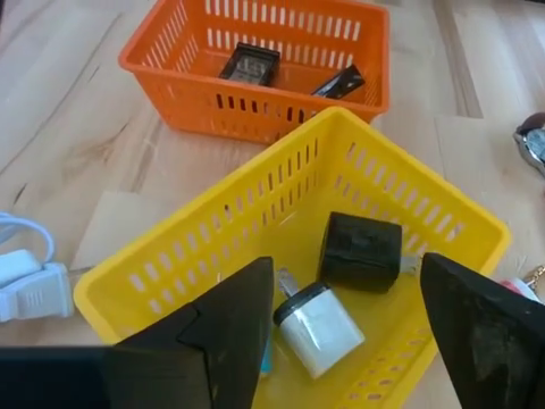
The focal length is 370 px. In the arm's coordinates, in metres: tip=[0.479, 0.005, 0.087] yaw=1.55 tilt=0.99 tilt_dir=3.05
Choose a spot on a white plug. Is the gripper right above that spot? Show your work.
White plug: pixel (318, 330)
Going straight down, the gripper lands at: (326, 337)
Gap right in the picture: about -0.003 m
Gap up in the picture: about 0.003 m
Picture right, in the arm's axes = (cos(yaw), sin(yaw)) = (cos(1.55), sin(1.55)) = (0.021, 1.000)
Picture up, in the arm's axes = (-sin(yaw), cos(yaw)) = (-1.000, 0.021)
Move = gap right * picture right + gap up * picture up = -0.003 * (0.021, 1.000) + 0.003 * (-1.000, 0.021) = (-0.003, -0.003) m
Goal = tip + move = (0.479, 0.005) + (-0.003, -0.003) = (0.476, 0.002) m
Distance to move = sqrt((-0.003)^2 + (-0.003)^2) = 0.004 m
Lined up (within 0.02 m)? 0.004 < 0.02, so yes
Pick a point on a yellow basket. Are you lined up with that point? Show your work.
Yellow basket: pixel (441, 205)
Going straight down, the gripper lands at: (326, 337)
Gap right in the picture: about 0.057 m
Gap up in the picture: about 0.061 m
Picture right, in the arm's axes = (cos(yaw), sin(yaw)) = (cos(1.55), sin(1.55)) = (0.021, 1.000)
Picture up, in the arm's axes = (-sin(yaw), cos(yaw)) = (-1.000, 0.021)
Move = gap right * picture right + gap up * picture up = 0.057 * (0.021, 1.000) + 0.061 * (-1.000, 0.021) = (-0.060, 0.058) m
Goal = tip + move = (0.479, 0.005) + (-0.060, 0.058) = (0.419, 0.063) m
Distance to move = sqrt((-0.060)^2 + 0.058^2) = 0.083 m
Lined up (within 0.02 m)? 0.083 >= 0.02, so no
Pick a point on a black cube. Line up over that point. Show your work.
Black cube: pixel (360, 250)
Going straight down, the gripper lands at: (326, 337)
Gap right in the picture: about 0.017 m
Gap up in the picture: about 0.040 m
Picture right, in the arm's axes = (cos(yaw), sin(yaw)) = (cos(1.55), sin(1.55)) = (0.021, 1.000)
Picture up, in the arm's axes = (-sin(yaw), cos(yaw)) = (-1.000, 0.021)
Move = gap right * picture right + gap up * picture up = 0.017 * (0.021, 1.000) + 0.040 * (-1.000, 0.021) = (-0.040, 0.018) m
Goal = tip + move = (0.479, 0.005) + (-0.040, 0.018) = (0.439, 0.023) m
Distance to move = sqrt((-0.040)^2 + 0.018^2) = 0.044 m
Lined up already (within 0.02 m)? 0.044 >= 0.02, so no
